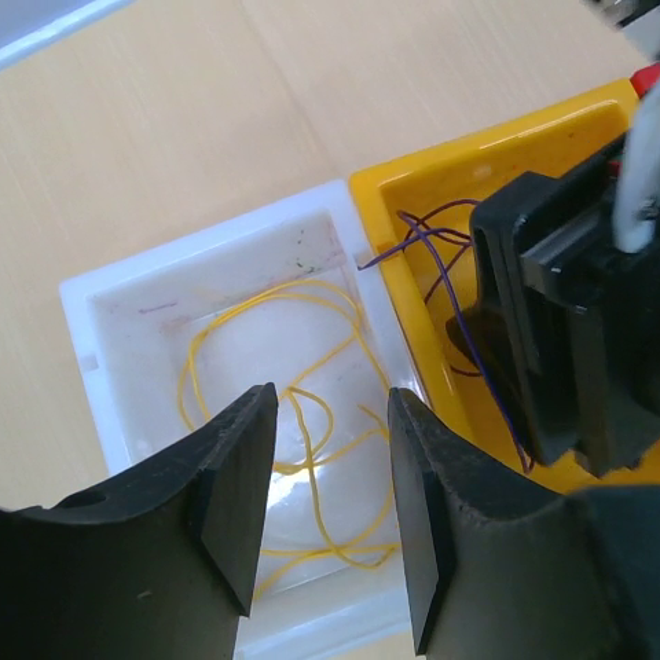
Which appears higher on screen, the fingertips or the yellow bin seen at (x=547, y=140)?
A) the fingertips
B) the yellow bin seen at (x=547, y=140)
B) the yellow bin seen at (x=547, y=140)
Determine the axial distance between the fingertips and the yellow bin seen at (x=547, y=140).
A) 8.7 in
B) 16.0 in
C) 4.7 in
C) 4.7 in
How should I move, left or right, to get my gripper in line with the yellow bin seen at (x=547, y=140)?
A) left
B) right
B) right
